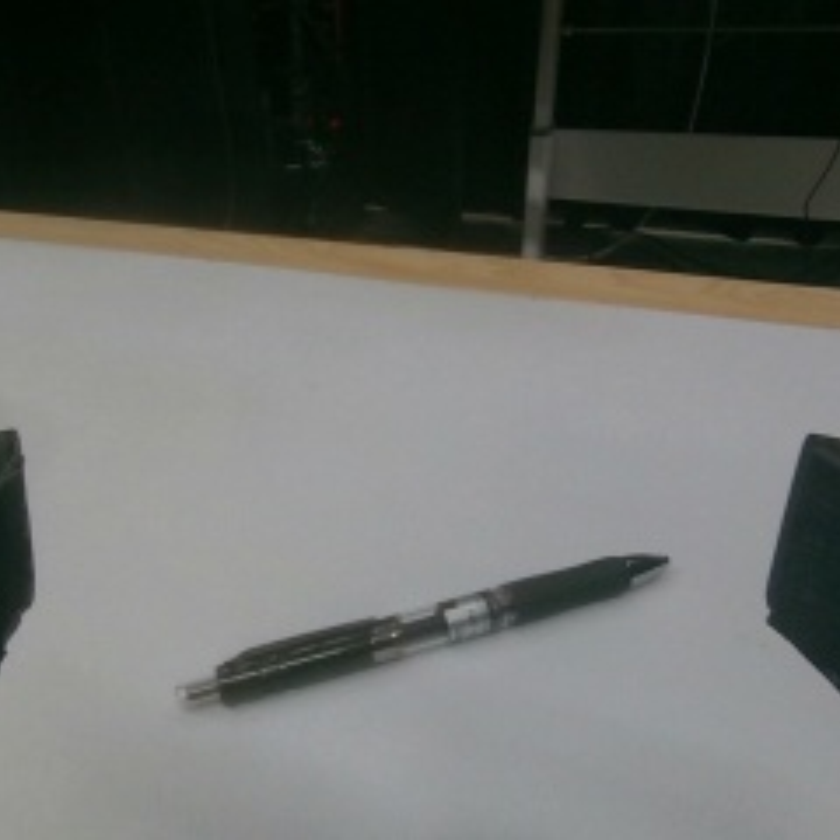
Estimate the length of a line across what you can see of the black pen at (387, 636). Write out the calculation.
Real size ≈ 14.8 cm
Endpoints: (179, 694), (668, 559)
Size in pixels = √((668 − 179)² + (694 − 559)²) = 507 px
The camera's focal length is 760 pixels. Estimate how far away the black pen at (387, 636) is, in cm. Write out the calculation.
Depth = focal length × real size / size in pixels = 760 × 14.8 / 507 = 22.2 cm
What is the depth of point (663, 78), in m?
1.636
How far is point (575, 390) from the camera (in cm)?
32.4
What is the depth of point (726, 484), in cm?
26.6
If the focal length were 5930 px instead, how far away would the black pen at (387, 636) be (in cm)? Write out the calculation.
Depth = focal length × real size / size in pixels = 5930 × 14.8 / 507 = 173.1 cm
